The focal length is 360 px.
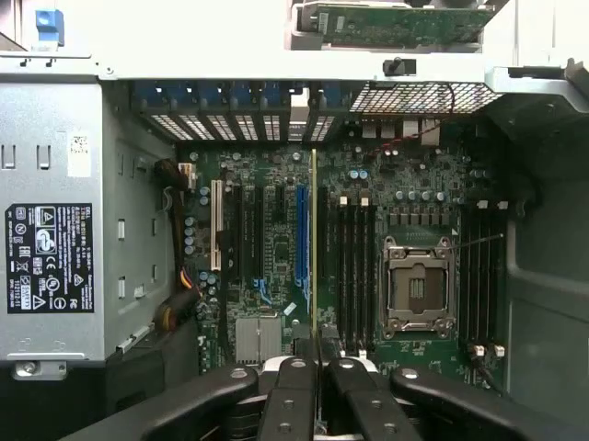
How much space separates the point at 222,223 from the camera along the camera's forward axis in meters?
0.348

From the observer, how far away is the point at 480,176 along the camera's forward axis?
358 millimetres

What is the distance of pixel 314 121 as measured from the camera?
0.908ft

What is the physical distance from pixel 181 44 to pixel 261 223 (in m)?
0.203

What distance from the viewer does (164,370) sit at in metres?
0.243

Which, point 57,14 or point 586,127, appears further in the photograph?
point 586,127

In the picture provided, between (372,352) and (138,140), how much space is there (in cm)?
28.3

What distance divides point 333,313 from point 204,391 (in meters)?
0.280

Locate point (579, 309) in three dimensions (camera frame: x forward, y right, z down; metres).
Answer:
(0.276, 0.220, 0.065)

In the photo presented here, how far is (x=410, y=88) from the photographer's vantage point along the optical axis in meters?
0.263

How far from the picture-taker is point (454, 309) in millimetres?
361

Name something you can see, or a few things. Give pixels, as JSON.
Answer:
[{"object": "ram", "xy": [313, 248]}]

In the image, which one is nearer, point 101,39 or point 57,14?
point 57,14

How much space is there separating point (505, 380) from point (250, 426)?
0.363m

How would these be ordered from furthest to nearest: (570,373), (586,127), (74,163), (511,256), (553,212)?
1. (511,256)
2. (553,212)
3. (570,373)
4. (586,127)
5. (74,163)

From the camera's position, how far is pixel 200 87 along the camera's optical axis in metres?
0.235

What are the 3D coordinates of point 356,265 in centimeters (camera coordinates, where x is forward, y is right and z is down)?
(35.7, 6.2, 3.9)

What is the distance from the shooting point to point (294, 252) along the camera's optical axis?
1.175 ft
